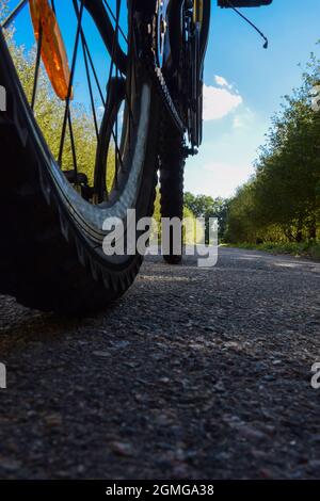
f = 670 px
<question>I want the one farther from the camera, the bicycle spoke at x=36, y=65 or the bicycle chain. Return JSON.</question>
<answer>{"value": "bicycle chain"}</answer>
